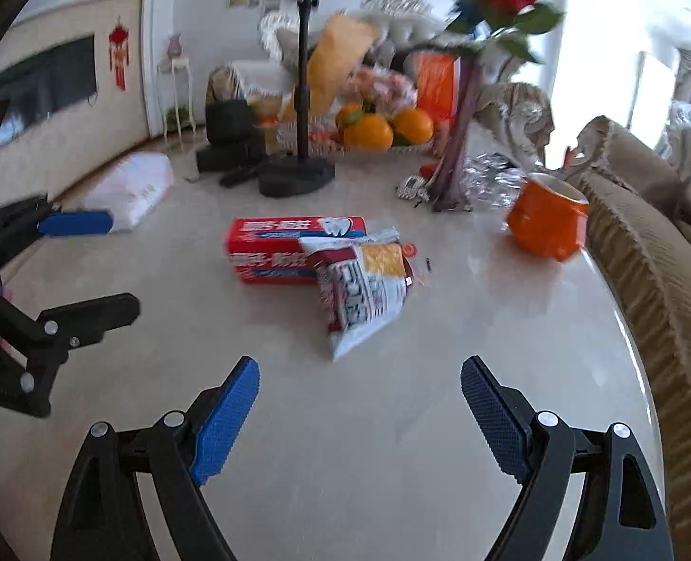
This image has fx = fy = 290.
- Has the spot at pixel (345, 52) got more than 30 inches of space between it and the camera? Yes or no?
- no
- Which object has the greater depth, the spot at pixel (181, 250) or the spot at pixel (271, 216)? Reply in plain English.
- The spot at pixel (271, 216).
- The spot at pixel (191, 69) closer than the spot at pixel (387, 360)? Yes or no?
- no
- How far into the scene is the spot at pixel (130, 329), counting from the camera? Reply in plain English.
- Approximately 7.6 inches.
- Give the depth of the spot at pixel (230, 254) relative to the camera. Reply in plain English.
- It's roughly 8.4 inches from the lens.
